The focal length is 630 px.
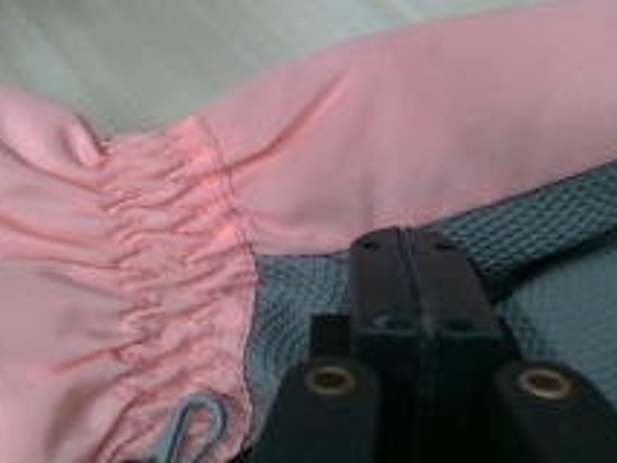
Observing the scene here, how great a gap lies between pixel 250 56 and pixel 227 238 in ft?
0.197

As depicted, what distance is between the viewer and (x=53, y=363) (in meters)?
0.116

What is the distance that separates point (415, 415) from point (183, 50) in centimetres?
12.7

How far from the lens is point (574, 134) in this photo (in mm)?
120

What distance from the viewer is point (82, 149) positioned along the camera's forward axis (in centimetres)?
14.1

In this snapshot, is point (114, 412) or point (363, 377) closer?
point (363, 377)

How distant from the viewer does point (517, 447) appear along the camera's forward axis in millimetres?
62

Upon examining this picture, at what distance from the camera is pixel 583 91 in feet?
0.417

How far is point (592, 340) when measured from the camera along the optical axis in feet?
0.365

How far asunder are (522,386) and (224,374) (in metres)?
0.065

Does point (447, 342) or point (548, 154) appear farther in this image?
point (548, 154)

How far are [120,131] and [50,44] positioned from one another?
0.038 meters

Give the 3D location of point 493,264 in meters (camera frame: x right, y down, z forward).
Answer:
(0.036, 0.006, 0.119)

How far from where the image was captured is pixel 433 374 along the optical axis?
0.075 meters

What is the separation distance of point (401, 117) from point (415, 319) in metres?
0.058

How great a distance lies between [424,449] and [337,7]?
0.129 metres

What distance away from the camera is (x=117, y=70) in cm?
17.0

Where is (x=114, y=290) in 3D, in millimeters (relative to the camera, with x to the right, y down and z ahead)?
(-38, 12, 127)

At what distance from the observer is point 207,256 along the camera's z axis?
13.0 cm

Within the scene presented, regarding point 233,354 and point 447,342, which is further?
point 233,354

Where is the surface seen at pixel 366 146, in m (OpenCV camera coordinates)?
(0.011, -0.016, 0.121)
